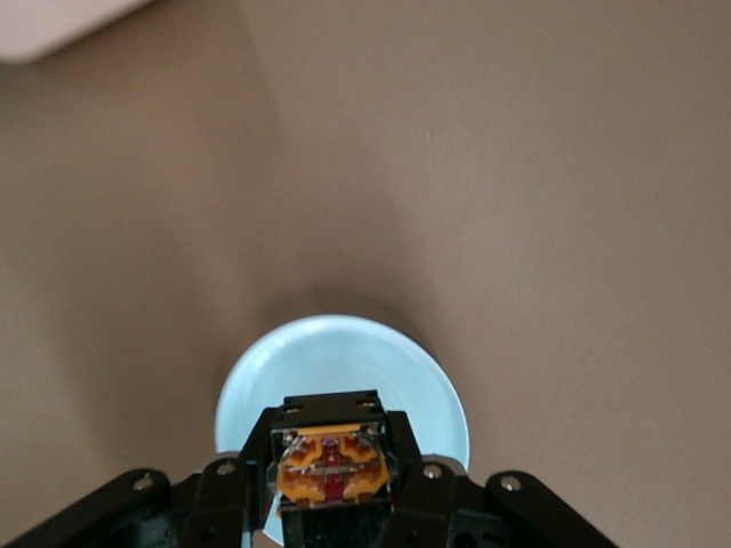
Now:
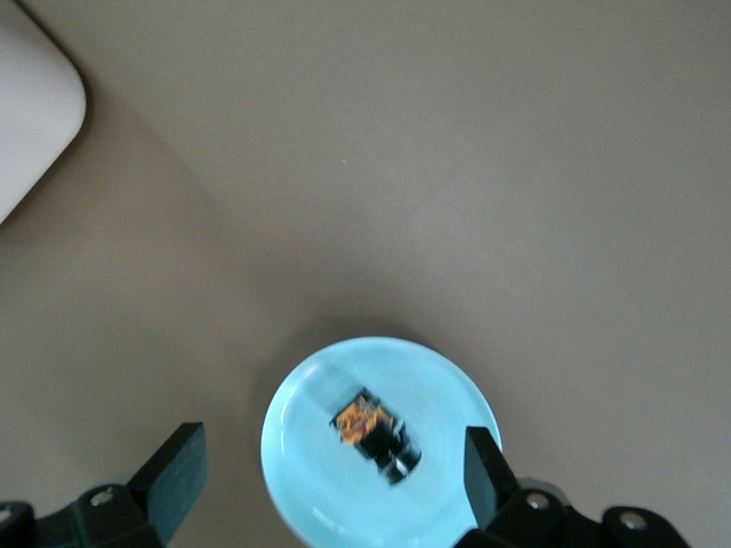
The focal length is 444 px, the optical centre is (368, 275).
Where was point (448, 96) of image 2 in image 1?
[561, 116]
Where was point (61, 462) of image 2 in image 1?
[22, 315]
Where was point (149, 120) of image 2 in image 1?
[246, 8]
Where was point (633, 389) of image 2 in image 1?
[608, 478]
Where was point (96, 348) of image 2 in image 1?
[100, 218]
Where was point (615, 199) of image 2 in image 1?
[677, 290]
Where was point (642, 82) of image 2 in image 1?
out of view
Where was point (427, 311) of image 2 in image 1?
[445, 320]
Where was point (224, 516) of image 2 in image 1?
[162, 432]
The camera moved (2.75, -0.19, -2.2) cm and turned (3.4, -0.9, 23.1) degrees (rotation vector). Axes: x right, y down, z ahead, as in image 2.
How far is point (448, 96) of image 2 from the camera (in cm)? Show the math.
Match in image 1: (561, 116)
Lens distortion: small
With the camera's turn undone = (561, 116) rotated by (-3.4, 0.9, -23.1) degrees = (493, 81)
Parallax in x = 493 - 448 = 45 px
Pixels from centre = 493 - 368 = 125 px
Depth = (focal length * move right - pixels from centre * move ahead) / parallax = (444 * 2.75 - 125 * (-2.2)) / 45 = (1221 - (-275)) / 45 = 1496 / 45 = 33.2 cm
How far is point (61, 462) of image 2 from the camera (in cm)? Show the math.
Match in image 1: (22, 315)
Lens distortion: small
With the camera's turn undone = (22, 315) rotated by (-3.4, 0.9, -23.1) degrees = (76, 473)
Parallax in x = 76 - 61 = 15 px
Pixels from centre = 76 - 368 = -292 px
Depth = (focal length * move right - pixels from centre * move ahead) / parallax = (444 * 2.75 - (-292) * (-2.2)) / 15 = (1221 - 642.4) / 15 = 578.6 / 15 = 38.6 cm
